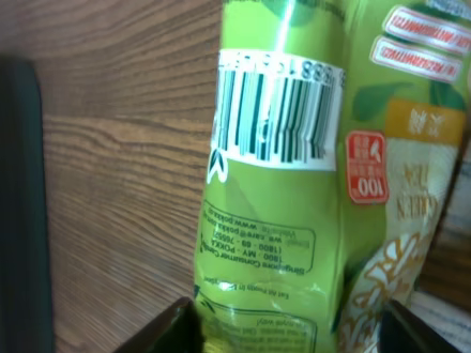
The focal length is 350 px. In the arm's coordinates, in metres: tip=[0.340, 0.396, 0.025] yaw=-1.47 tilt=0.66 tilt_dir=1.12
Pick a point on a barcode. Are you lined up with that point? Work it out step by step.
Barcode: at (277, 103)
Where the gripper would land if lowered vertically: (287, 318)
Error right in the image ≈ 0.011 m, ignoring height (the point only appears left of the landing spot because of the viewpoint)
Error up in the image ≈ 0.055 m
Image right, in the arm's axes = (cos(yaw), sin(yaw)) = (cos(-1.47), sin(-1.47)) = (0.101, -0.995)
Image up, in the arm's axes = (-sin(yaw), cos(yaw)) = (0.995, 0.101)
Move = error right · image right + error up · image up = 0.011 · (0.101, -0.995) + 0.055 · (0.995, 0.101) = (0.056, -0.005) m
Goal = tip + move = (0.340, 0.396) + (0.056, -0.005) = (0.396, 0.391) m
Length of the move = √(0.056² + (-0.005)²) = 0.056 m
Lined up (within 0.02 m)? 0.056 ≥ 0.02, so no
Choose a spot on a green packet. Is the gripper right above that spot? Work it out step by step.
Green packet: at (345, 73)
Where the gripper would land if lowered vertically: (287, 318)
Error right in the image ≈ 0.017 m
Error up in the image ≈ 0.063 m
Image right, in the arm's axes = (cos(yaw), sin(yaw)) = (cos(-1.47), sin(-1.47)) = (0.101, -0.995)
Image up, in the arm's axes = (-sin(yaw), cos(yaw)) = (0.995, 0.101)
Move = error right · image right + error up · image up = 0.017 · (0.101, -0.995) + 0.063 · (0.995, 0.101) = (0.064, -0.011) m
Goal = tip + move = (0.340, 0.396) + (0.064, -0.011) = (0.404, 0.385) m
Length of the move = √(0.064² + (-0.011)²) = 0.065 m
Lined up (within 0.02 m)? 0.065 ≥ 0.02, so no
